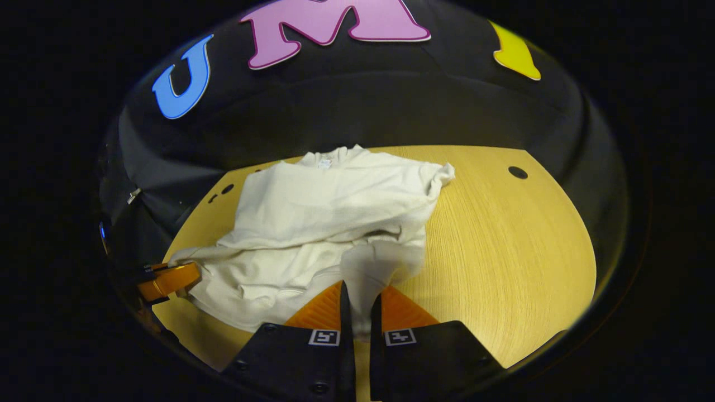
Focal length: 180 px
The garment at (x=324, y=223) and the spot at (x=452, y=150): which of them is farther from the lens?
spot at (x=452, y=150)
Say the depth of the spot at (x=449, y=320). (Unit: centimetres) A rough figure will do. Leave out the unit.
16
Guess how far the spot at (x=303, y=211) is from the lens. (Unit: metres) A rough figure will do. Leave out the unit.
0.31
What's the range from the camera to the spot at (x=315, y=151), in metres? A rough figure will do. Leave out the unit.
0.50
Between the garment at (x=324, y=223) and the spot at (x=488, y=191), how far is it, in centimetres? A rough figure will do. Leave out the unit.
34
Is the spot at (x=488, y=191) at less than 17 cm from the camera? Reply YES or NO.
NO
